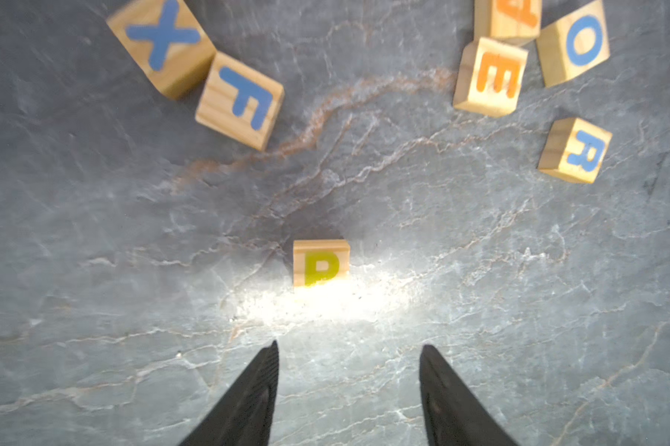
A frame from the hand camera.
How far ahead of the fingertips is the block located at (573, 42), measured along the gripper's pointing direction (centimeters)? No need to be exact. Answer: 10
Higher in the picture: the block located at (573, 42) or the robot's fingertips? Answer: the block located at (573, 42)
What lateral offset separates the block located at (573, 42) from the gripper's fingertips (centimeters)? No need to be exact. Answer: right by 13
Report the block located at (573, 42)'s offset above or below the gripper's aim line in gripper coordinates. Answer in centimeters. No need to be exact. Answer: up by 11
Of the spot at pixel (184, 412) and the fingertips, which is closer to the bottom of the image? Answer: the spot at pixel (184, 412)
